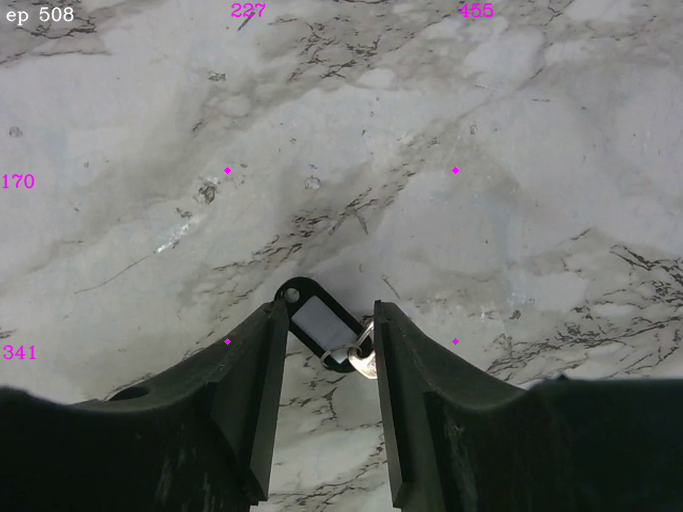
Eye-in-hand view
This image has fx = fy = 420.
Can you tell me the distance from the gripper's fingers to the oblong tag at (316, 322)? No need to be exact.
approximately 1 in
